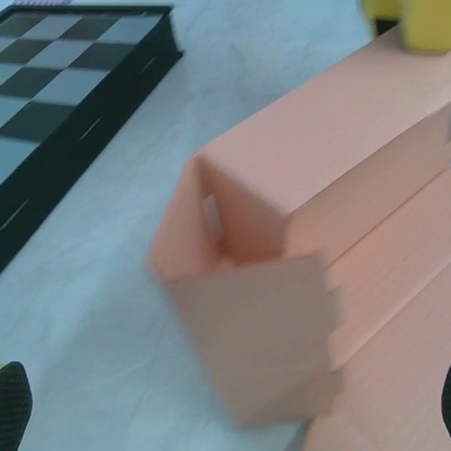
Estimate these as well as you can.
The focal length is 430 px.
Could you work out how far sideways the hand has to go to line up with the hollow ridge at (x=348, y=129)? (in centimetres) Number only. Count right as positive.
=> 3.3
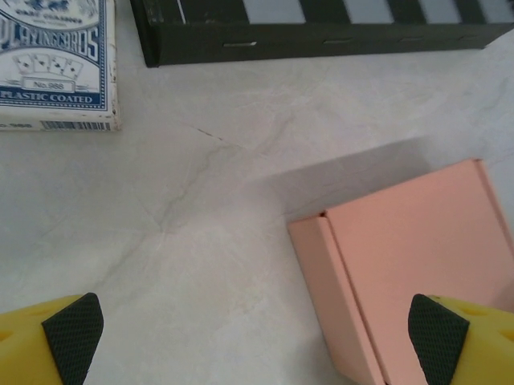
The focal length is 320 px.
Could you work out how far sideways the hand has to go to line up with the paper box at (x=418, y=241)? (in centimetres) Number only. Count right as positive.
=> 10.3
